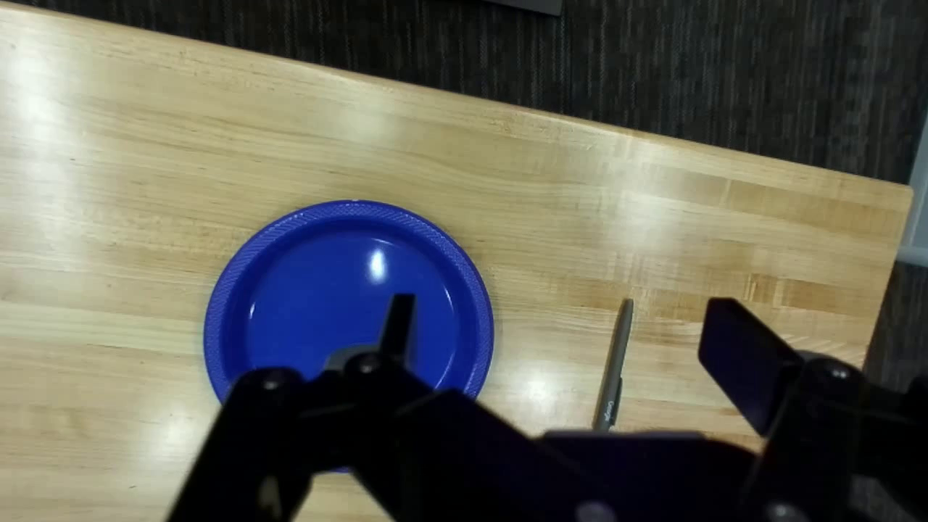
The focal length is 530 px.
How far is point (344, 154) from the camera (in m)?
0.415
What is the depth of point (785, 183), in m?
0.480
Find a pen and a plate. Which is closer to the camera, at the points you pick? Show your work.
Pen: pixel (615, 367), depth ≈ 47.6 cm
Plate: pixel (312, 291), depth ≈ 42.8 cm
Depths: 42.8 < 47.6
Closer to the camera: plate
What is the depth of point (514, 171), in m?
0.438
